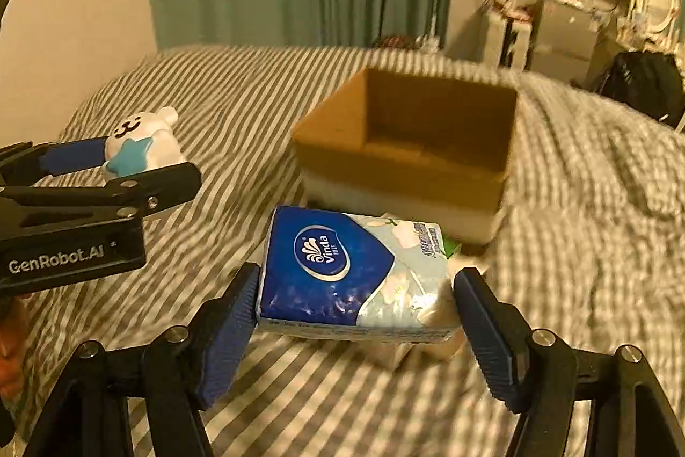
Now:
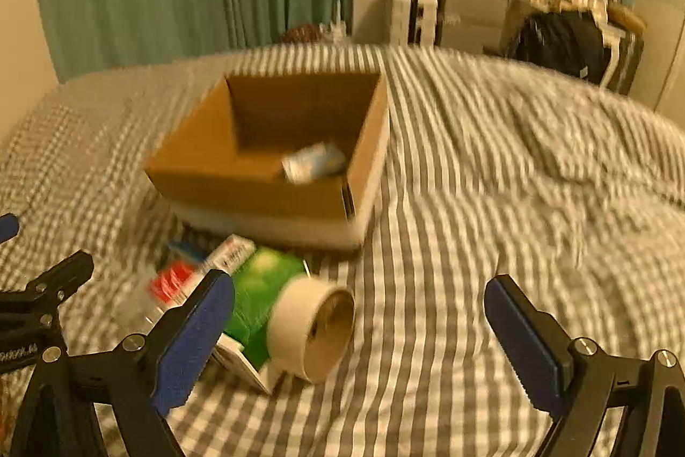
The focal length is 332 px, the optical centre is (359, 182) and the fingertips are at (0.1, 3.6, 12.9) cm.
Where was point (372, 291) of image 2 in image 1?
[498, 284]
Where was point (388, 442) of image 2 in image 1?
[501, 423]
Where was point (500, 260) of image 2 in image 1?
[598, 274]
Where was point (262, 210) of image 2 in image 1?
[407, 193]
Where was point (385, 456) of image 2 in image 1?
[498, 435]
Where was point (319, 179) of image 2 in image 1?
[473, 172]
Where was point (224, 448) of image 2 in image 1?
[342, 420]
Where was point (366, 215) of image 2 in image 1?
[499, 215]
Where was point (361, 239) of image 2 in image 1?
[492, 237]
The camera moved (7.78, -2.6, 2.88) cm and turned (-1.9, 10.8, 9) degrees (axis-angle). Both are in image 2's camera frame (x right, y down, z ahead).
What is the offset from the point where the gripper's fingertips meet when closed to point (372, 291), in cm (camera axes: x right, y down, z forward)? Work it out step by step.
Same point in image 1: (498, 284)
Lens distortion: too large to triangulate
Depth ~ 28.5 cm
Right of the camera ~ 1.2 cm
Down from the camera ~ 9.7 cm
From the fingertips = (right, down, depth) - fingertips = (1.2, 9.7, 28.5) - (0.1, 3.6, 12.9) = (1.1, 6.1, 15.6) cm
Between the fingers? no
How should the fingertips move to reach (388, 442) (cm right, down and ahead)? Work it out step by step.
Same point in image 1: (501, 423)
Lens distortion: too large to triangulate
Depth ~ 18.4 cm
Right of the camera ~ 2.1 cm
Down from the camera ~ 18.7 cm
From the fingertips = (right, down, depth) - fingertips = (2.1, 18.7, 18.4) - (0.1, 3.6, 12.9) = (2.0, 15.1, 5.5) cm
Between the fingers? no
